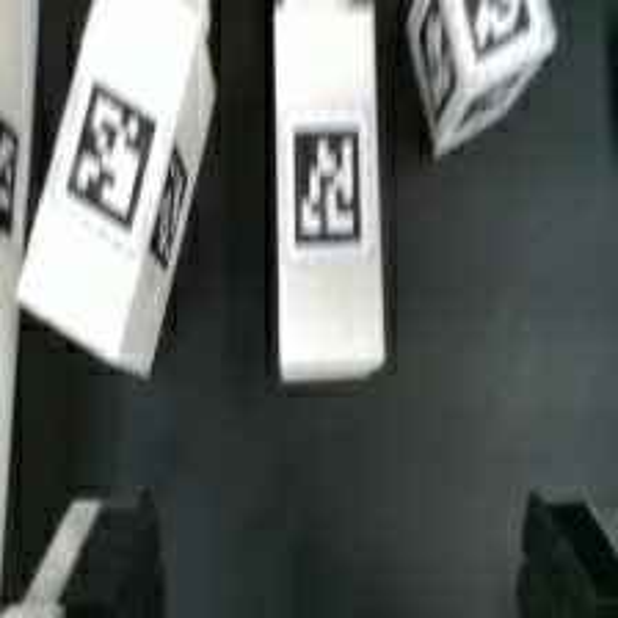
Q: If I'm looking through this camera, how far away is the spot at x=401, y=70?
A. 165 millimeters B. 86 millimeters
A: A
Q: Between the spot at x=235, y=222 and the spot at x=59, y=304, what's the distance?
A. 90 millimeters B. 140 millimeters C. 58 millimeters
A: C
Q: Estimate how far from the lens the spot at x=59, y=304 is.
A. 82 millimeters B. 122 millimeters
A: B
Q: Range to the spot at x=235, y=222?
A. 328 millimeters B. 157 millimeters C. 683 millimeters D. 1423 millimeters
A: B
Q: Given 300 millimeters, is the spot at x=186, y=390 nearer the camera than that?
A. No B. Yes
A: B
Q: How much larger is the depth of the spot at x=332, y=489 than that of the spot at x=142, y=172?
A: 24 millimeters.
